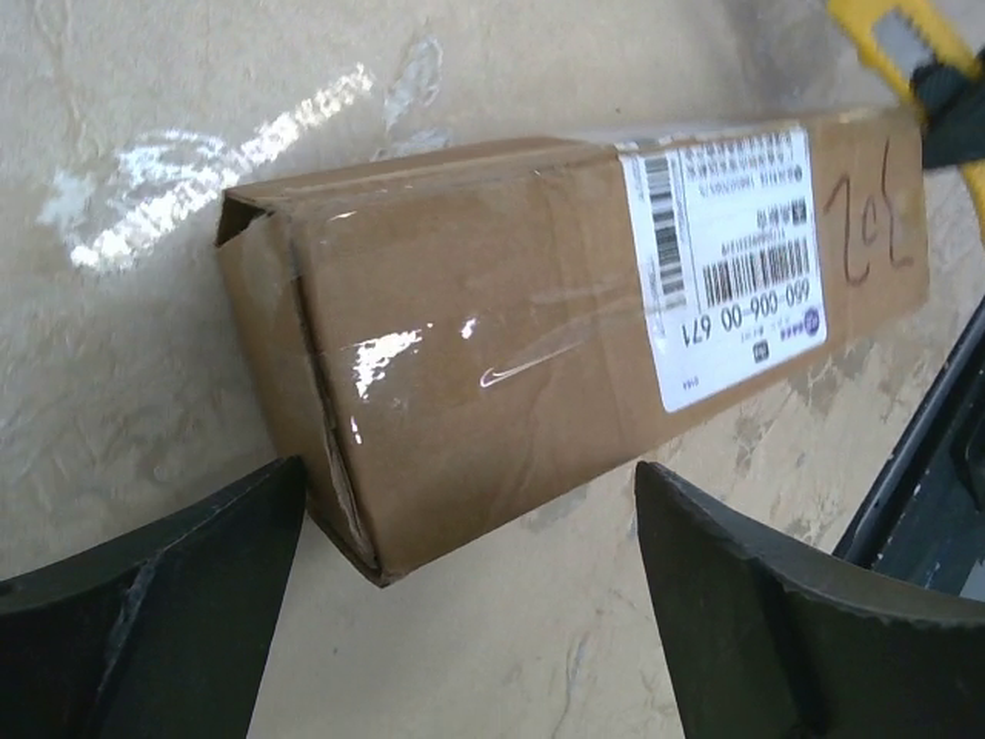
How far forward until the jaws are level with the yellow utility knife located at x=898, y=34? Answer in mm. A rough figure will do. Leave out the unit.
143
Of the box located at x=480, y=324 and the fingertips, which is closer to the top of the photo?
the box located at x=480, y=324
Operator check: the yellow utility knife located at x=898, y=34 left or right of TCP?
right
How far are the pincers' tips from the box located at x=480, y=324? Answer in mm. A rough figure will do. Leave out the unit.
43
